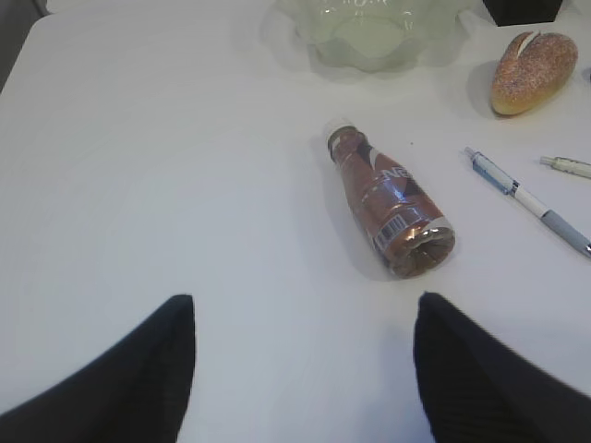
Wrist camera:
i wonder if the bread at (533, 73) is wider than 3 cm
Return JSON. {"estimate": true}
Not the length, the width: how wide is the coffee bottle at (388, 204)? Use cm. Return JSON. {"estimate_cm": 5.7}
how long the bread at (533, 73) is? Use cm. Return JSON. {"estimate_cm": 9.2}
